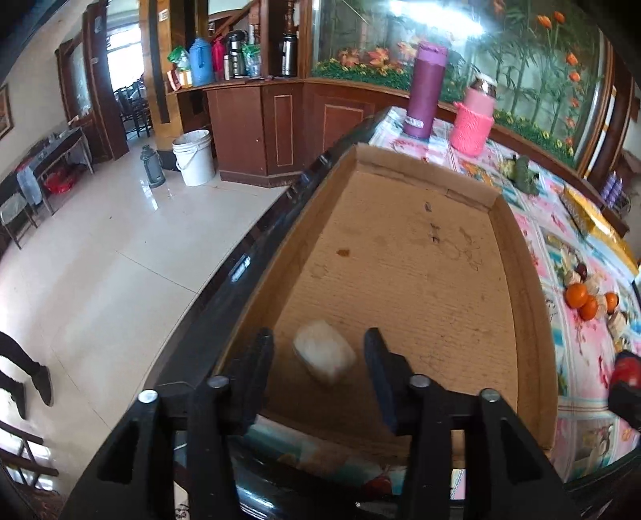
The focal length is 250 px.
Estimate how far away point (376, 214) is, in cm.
24.3
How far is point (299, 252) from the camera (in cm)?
18.1
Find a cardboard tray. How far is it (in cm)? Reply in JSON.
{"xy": [525, 320], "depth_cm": 15.2}
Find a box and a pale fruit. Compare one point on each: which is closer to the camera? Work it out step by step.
Box: pixel (400, 280), depth ≈ 19.0 cm
Pale fruit: pixel (324, 355), depth ≈ 13.4 cm
Comparison: 13.4 < 19.0
Closer: pale fruit
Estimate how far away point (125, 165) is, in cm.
203.9
